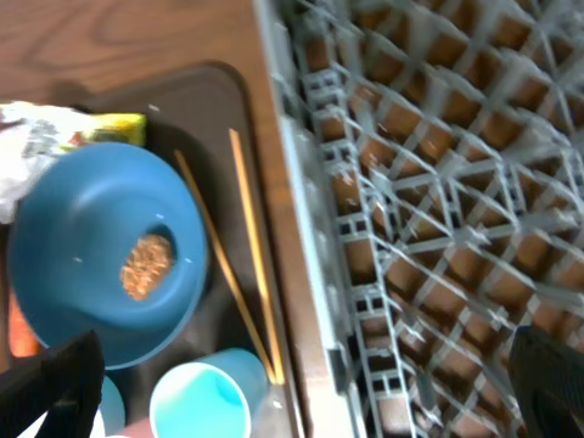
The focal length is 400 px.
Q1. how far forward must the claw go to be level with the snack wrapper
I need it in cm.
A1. 32.3

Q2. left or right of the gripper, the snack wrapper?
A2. left

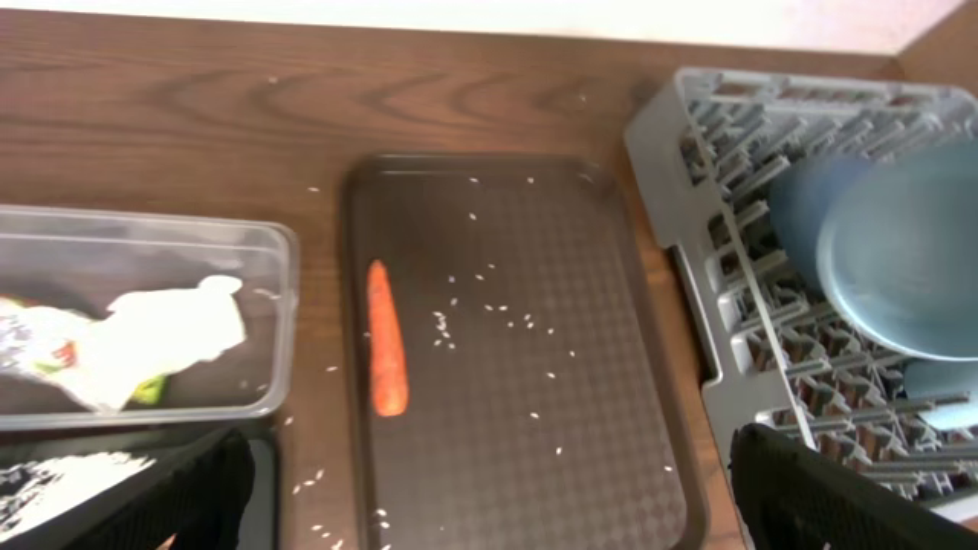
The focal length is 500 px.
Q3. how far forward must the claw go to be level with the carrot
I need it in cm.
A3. 25.3

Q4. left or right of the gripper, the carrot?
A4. left

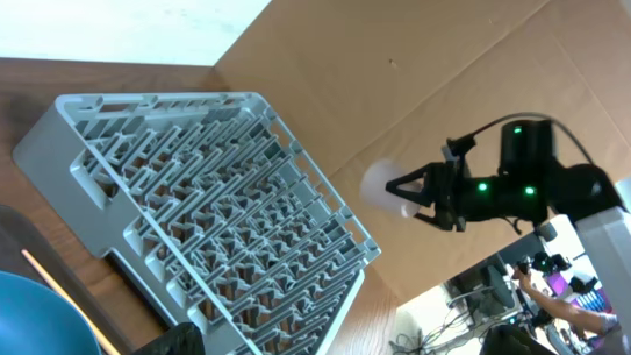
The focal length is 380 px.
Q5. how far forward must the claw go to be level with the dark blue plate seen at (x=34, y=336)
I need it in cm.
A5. 18.9

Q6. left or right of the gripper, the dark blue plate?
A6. left

